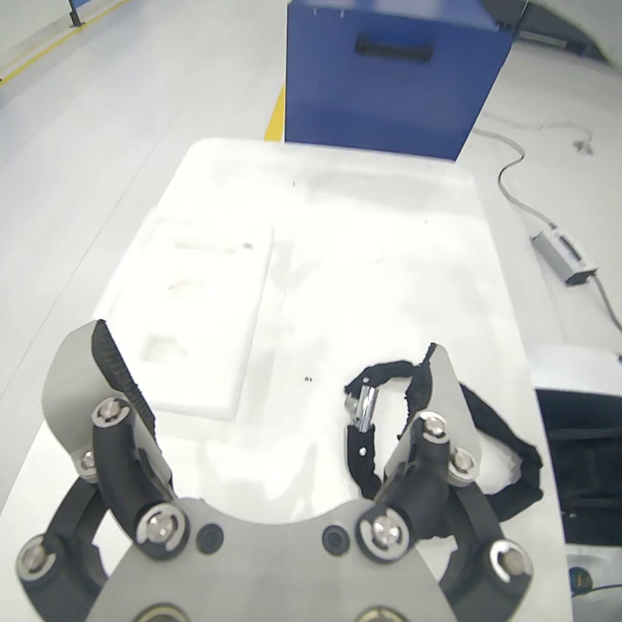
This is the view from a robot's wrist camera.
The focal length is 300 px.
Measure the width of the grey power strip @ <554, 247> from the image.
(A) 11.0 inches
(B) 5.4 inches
B

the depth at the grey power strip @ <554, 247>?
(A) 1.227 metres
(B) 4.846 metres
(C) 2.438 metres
A

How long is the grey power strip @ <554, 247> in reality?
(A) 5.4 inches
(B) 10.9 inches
B

